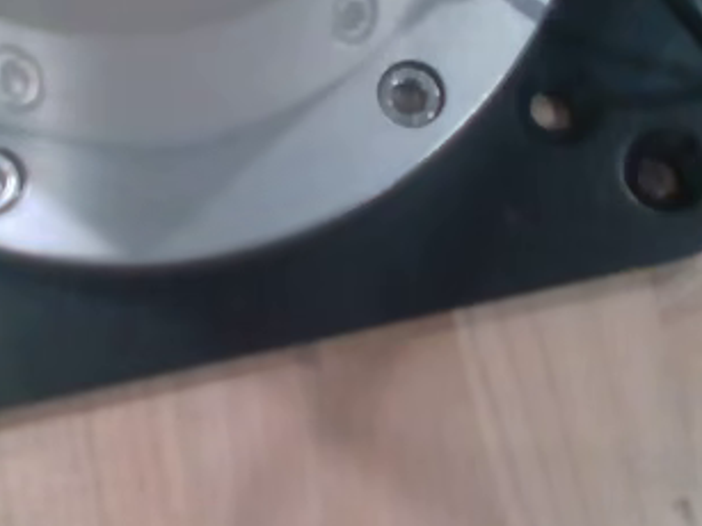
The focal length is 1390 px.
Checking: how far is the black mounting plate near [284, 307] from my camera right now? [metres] 0.173
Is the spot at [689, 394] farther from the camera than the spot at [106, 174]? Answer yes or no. Yes
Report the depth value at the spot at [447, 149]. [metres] 0.177
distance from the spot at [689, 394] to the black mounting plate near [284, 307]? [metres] 0.062
